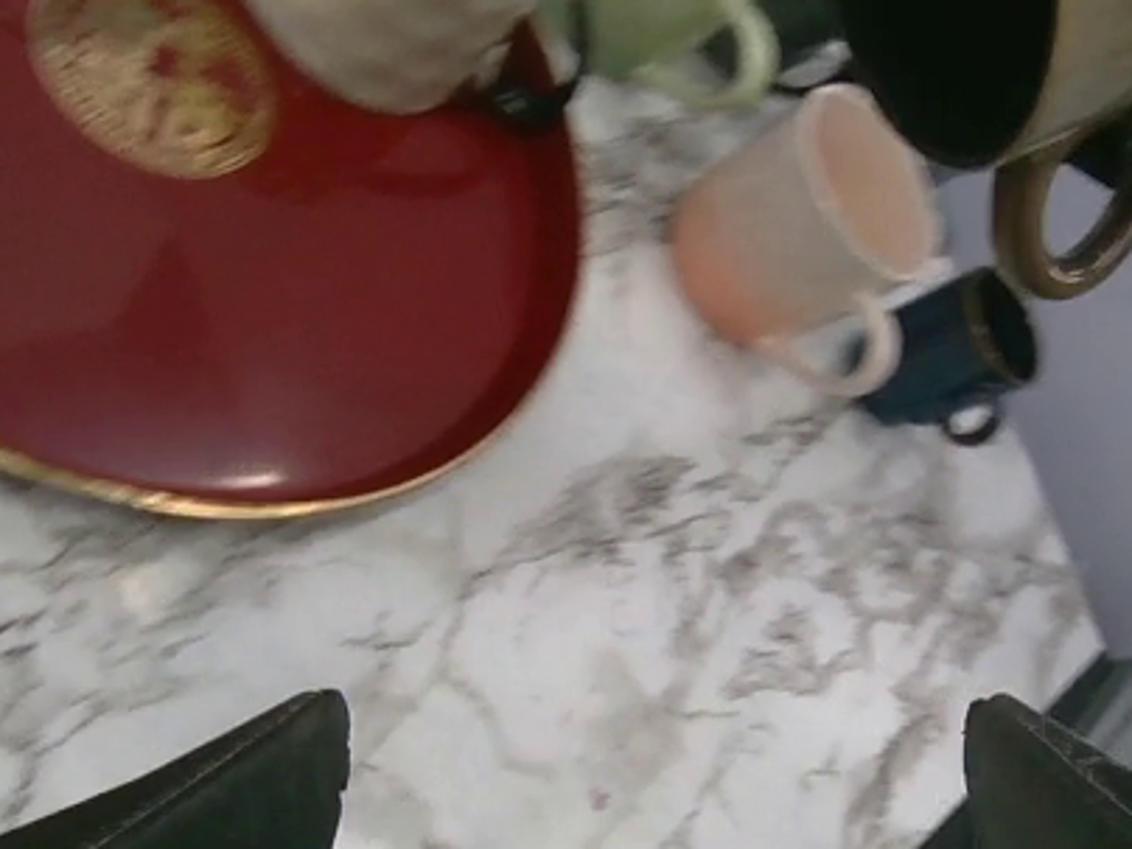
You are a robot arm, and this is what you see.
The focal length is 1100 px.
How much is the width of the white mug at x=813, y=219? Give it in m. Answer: That'd be about 0.116 meters.
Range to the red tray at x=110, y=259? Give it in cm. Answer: That's 31.4 centimeters.
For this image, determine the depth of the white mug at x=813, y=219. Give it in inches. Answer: I'd estimate 17.2 inches.
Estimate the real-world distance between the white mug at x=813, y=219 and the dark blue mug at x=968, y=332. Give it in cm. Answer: ~12.1 centimeters
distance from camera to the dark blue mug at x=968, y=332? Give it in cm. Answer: The camera is 52.2 centimeters from the dark blue mug at x=968, y=332.
